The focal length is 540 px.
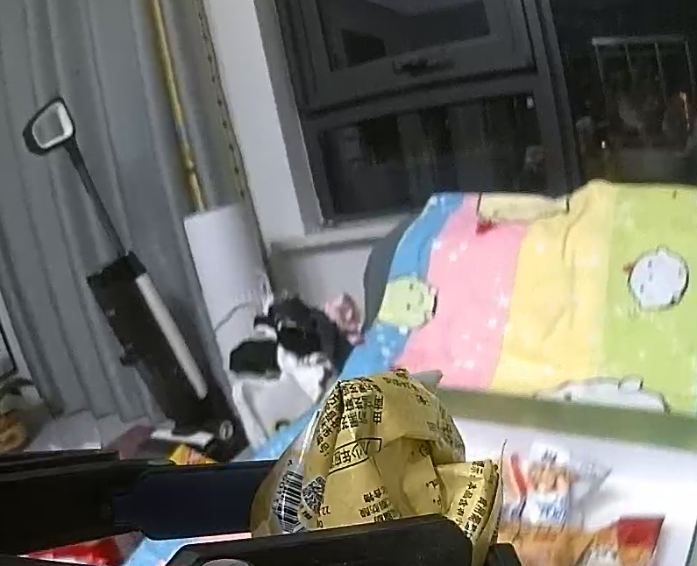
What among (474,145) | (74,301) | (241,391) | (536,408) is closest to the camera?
(536,408)

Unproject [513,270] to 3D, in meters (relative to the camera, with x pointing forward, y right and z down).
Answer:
(0.675, 0.209, -0.021)

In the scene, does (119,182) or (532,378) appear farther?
(119,182)

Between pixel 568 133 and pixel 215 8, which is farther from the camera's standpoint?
pixel 215 8

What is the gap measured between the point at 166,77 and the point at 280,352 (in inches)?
39.02

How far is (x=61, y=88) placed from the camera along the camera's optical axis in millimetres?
1613

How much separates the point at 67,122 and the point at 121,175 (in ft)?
1.175

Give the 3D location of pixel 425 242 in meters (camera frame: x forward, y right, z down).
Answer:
(0.766, 0.108, -0.060)

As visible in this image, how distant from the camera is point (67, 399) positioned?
215.6cm

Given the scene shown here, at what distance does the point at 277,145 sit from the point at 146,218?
0.468 m

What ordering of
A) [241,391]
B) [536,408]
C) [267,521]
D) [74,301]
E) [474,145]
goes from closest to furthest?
1. [267,521]
2. [536,408]
3. [241,391]
4. [474,145]
5. [74,301]

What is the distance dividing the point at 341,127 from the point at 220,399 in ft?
2.833

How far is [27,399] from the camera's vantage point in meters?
2.125

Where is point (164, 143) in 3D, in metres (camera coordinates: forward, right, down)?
(1.430, -0.510, -0.412)

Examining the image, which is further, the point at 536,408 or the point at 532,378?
the point at 532,378

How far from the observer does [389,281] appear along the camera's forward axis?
0.767m

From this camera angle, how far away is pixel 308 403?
761 mm

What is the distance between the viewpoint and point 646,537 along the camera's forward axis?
0.300 meters

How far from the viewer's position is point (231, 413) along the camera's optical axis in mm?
1565

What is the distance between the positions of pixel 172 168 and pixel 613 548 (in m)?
1.417

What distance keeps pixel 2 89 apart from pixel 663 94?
226.8cm

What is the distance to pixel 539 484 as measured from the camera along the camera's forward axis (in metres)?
0.362

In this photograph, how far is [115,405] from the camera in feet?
6.470
